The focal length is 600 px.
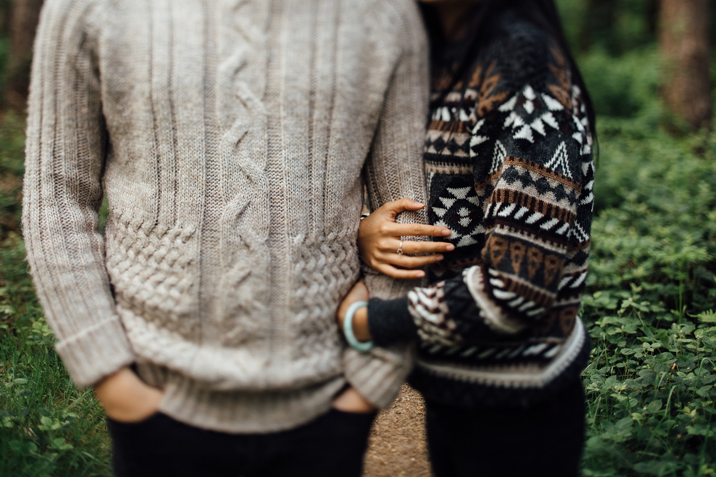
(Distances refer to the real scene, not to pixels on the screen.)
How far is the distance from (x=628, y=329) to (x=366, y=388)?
187cm

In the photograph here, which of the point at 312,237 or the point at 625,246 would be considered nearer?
the point at 312,237

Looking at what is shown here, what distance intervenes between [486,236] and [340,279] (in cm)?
38

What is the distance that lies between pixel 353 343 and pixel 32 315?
2.33 m

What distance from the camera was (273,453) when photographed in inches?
54.2

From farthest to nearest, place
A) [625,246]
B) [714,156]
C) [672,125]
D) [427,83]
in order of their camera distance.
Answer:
1. [672,125]
2. [714,156]
3. [625,246]
4. [427,83]

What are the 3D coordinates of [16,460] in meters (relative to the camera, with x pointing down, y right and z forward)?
(0.77, -1.19, 2.08)

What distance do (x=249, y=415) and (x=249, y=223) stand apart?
441mm

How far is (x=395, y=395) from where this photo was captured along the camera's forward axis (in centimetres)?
152

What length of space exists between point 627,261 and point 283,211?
261 centimetres

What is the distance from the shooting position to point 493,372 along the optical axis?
4.89 feet

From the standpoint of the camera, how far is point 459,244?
5.27ft

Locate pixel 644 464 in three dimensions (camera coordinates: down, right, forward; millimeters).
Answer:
(771, 978, 2045)

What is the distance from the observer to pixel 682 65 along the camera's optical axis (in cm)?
644

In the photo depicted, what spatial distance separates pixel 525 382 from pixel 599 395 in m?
1.22

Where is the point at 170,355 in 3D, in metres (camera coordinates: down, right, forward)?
(0.27, -0.43, 1.37)

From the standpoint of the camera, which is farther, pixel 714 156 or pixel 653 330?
pixel 714 156

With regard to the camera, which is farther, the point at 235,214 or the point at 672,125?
the point at 672,125

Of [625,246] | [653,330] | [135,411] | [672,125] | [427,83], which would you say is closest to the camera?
[135,411]

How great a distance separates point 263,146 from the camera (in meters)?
1.43

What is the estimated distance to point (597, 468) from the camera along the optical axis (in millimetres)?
2109

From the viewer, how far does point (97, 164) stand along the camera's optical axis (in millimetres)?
1501

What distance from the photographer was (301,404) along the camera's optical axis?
1387 mm
